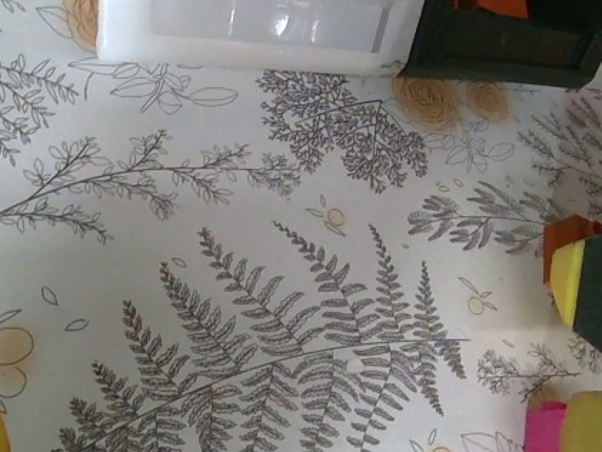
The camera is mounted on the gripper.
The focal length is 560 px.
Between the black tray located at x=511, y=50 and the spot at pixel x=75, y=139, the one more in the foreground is the spot at pixel x=75, y=139.
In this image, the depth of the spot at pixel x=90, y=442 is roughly 159 millimeters.
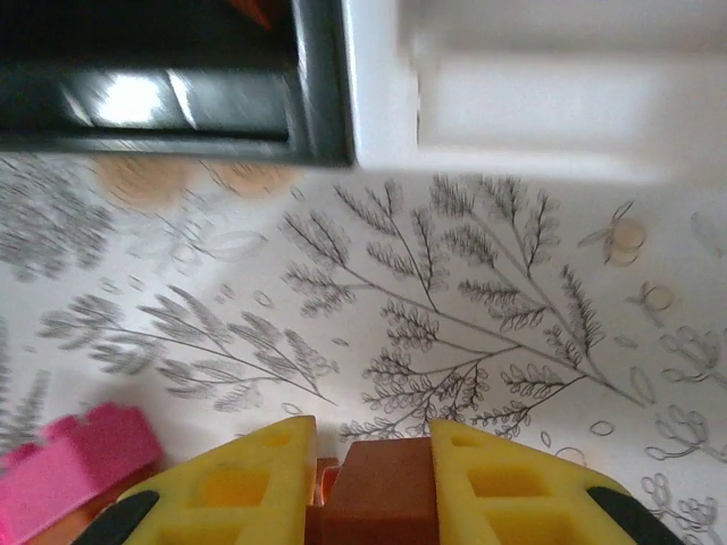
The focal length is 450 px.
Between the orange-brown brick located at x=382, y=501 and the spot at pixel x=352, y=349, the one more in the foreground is the orange-brown brick located at x=382, y=501.
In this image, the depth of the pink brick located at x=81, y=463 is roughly 121 millimeters.
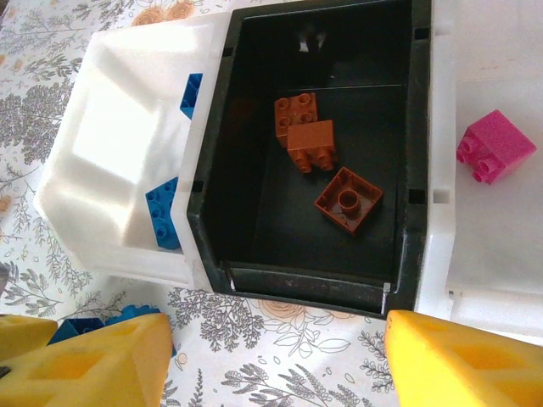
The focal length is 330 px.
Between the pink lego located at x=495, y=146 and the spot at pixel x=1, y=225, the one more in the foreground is the pink lego located at x=495, y=146.
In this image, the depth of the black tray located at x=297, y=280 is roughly 188 millimeters.
